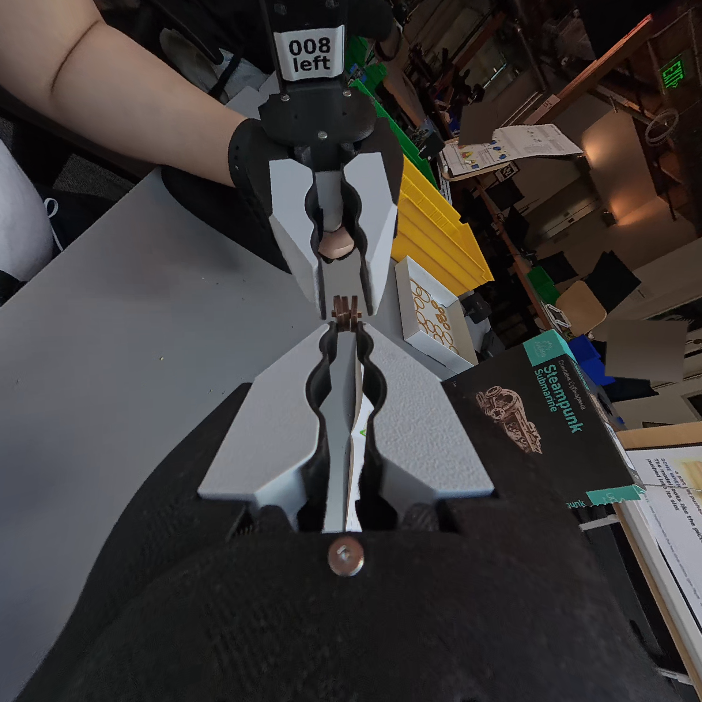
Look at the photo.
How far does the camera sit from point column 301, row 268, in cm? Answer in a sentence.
The range from the camera to point column 301, row 268 is 15.5 cm.

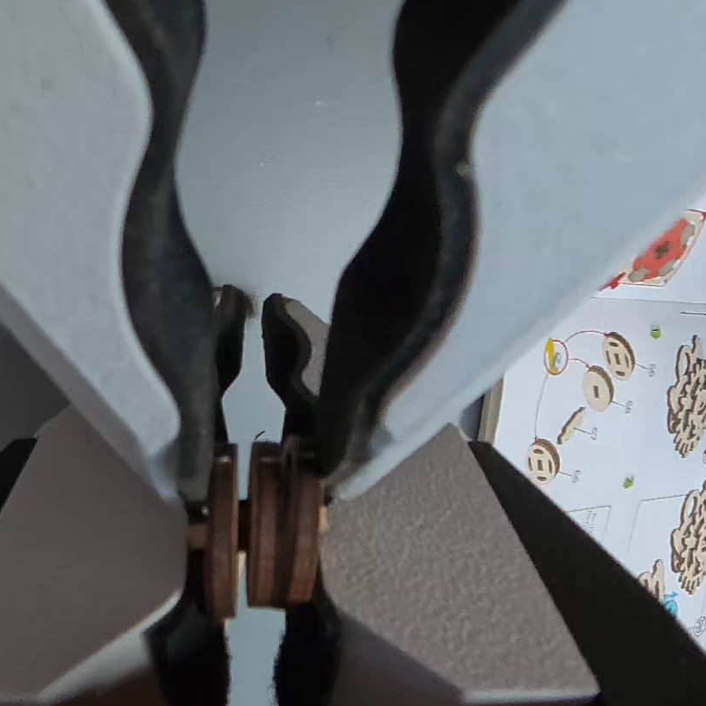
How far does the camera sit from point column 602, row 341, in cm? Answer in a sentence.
The range from the camera to point column 602, row 341 is 21.8 cm.

